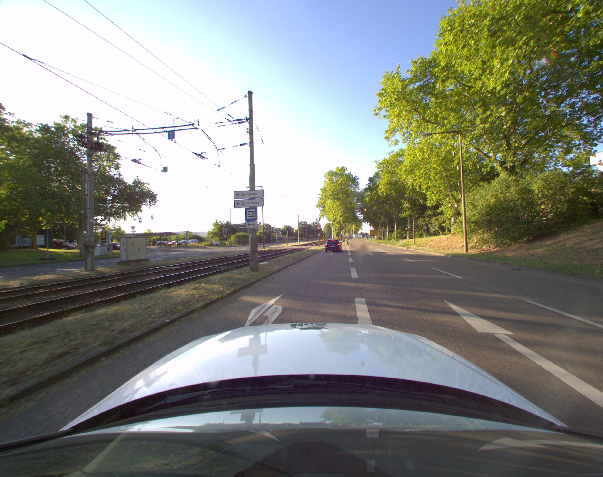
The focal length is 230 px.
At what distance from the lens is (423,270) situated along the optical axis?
1016 centimetres

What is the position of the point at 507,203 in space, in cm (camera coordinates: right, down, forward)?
(1528, -249, 1706)

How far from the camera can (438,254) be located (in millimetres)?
19270

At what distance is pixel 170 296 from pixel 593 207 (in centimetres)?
2397

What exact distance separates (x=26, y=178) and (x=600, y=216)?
5202 centimetres

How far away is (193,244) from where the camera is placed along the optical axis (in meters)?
54.7

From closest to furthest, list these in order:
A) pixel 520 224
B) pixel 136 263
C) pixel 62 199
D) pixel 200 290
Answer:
pixel 200 290 < pixel 136 263 < pixel 520 224 < pixel 62 199

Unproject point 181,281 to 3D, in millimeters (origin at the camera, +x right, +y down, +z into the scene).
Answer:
(-4622, 1619, 8398)

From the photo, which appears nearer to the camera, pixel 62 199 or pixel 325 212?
pixel 62 199

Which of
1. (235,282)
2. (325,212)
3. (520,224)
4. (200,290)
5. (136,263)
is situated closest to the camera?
(200,290)

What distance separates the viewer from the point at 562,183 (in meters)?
14.8

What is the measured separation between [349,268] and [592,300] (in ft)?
24.9

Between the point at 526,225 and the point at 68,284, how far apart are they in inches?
982

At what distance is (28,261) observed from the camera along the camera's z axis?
22.2 metres

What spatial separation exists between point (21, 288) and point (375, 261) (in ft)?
52.2

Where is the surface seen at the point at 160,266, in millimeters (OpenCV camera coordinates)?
(-9295, 1846, 14451)

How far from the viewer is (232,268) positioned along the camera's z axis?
1228 cm

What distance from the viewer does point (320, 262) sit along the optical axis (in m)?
14.3

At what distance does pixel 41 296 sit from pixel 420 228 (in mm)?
56820

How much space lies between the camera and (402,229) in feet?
232

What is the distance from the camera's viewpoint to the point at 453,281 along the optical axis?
782 centimetres

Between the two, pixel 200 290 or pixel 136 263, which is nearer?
pixel 200 290

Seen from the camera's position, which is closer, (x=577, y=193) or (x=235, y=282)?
(x=235, y=282)
